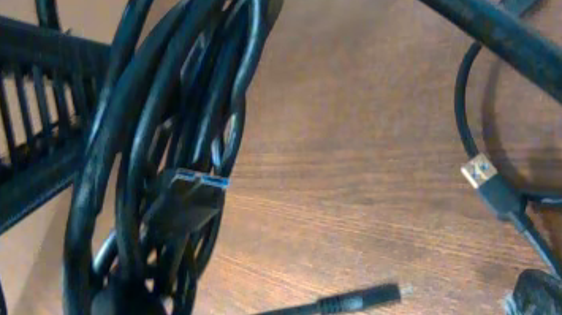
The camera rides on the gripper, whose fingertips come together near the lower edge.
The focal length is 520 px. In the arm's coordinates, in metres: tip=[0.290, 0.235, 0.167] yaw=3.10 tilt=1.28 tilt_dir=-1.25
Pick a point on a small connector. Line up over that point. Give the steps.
Small connector: pixel (494, 190)
Going straight down, the gripper lands: below the image
Error right in the image ≈ -0.017 m
Error up in the image ≈ 0.095 m
Image right, in the arm's axes = (cos(yaw), sin(yaw)) = (cos(3.10), sin(3.10)) = (-0.999, 0.042)
Image up, in the arm's axes = (-sin(yaw), cos(yaw)) = (-0.042, -0.999)
Move = error right × image right + error up × image up = -0.017 × (-0.999, 0.042) + 0.095 × (-0.042, -0.999) = (0.013, -0.096) m
New position = tip + move = (0.290, 0.235) + (0.013, -0.096) = (0.303, 0.139) m
Length of the move = √(0.013² + (-0.096)²) = 0.097 m
Lined up to begin with (within 0.02 m)? 0.097 ≥ 0.02, so no
